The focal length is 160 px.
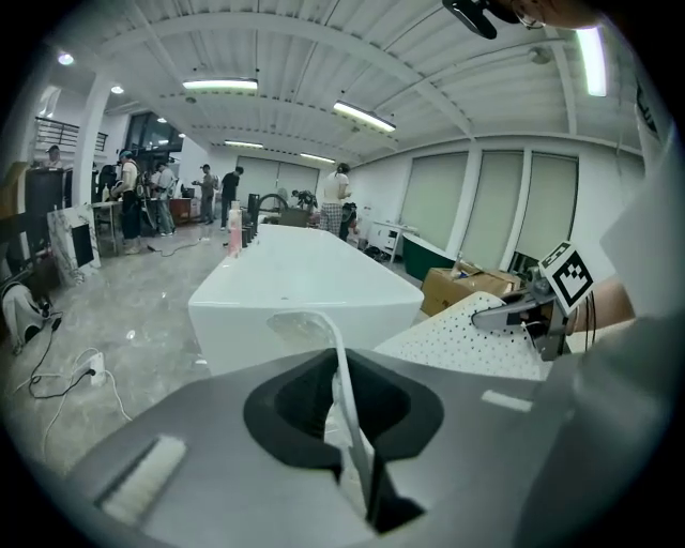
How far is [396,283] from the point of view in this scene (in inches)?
25.93

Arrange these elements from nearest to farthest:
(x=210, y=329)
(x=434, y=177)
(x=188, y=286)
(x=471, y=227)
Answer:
(x=210, y=329)
(x=188, y=286)
(x=471, y=227)
(x=434, y=177)

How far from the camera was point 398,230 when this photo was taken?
10.756 feet

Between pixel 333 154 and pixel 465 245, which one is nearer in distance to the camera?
pixel 465 245

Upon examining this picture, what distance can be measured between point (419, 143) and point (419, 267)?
2.90m

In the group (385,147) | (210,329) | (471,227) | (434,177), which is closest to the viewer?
(210,329)

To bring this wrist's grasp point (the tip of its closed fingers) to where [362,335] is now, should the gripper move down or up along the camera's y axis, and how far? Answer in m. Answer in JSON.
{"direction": "down", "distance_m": 0.161}

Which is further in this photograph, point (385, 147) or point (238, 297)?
point (385, 147)

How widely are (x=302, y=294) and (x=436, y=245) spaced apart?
346.5cm

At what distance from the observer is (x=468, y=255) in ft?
8.10

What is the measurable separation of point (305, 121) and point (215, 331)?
4664 millimetres

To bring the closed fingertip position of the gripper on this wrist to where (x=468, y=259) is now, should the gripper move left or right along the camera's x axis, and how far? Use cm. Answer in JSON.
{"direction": "right", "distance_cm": 237.8}

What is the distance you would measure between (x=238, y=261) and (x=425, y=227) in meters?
3.73

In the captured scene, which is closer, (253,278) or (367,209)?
(253,278)

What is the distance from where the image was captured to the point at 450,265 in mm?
2127

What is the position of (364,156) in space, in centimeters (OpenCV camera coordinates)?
(92.2, -389.3, 479.9)

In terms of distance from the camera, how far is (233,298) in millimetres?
353

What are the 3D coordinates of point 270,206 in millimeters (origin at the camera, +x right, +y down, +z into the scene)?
(-2853, -2753, 6304)

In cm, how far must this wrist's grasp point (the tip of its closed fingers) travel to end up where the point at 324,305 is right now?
31.5

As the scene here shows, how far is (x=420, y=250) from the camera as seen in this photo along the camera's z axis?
2.49 meters

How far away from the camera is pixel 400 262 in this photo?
3.66m

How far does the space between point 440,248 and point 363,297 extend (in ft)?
10.71

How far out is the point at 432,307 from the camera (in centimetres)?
150.6

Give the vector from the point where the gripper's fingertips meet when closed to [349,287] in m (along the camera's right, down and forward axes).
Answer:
(0.033, 0.004, 0.433)

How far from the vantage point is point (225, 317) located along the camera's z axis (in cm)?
33.3

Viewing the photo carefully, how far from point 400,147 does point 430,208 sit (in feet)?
6.02

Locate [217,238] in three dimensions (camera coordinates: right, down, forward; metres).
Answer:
(-2.529, -0.689, 2.927)
